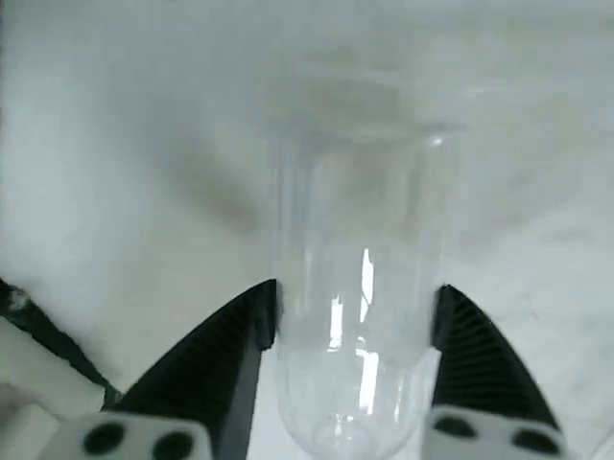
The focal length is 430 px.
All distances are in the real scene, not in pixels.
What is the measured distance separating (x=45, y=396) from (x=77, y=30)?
12.6 centimetres

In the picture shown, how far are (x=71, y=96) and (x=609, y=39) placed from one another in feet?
0.52

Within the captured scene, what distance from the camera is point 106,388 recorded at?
17.7 centimetres

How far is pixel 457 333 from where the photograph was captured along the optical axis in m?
0.11

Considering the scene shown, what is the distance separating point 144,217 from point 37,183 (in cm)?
3.2

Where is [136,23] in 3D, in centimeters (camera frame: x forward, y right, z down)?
(11.7, -4.4, -5.4)

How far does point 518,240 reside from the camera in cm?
15.6

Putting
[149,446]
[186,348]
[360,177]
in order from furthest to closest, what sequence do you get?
[360,177], [186,348], [149,446]

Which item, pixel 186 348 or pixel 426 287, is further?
pixel 426 287

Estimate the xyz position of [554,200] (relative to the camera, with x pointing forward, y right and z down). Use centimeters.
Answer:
(15.1, 8.7, -0.9)

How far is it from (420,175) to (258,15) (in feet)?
0.23

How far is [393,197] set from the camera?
0.484 ft

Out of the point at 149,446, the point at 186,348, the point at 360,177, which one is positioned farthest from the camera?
the point at 360,177

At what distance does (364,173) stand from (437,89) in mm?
34

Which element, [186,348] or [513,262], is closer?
[186,348]

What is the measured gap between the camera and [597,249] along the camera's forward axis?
0.528 feet

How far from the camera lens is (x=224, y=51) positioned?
0.12 meters

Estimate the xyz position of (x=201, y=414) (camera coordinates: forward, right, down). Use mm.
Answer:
(83, -19, 36)

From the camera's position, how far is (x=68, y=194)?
0.14 metres

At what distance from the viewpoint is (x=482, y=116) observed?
136 millimetres

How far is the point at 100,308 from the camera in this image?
154 millimetres

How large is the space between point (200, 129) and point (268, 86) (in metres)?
0.02

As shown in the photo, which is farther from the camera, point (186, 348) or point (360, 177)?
point (360, 177)
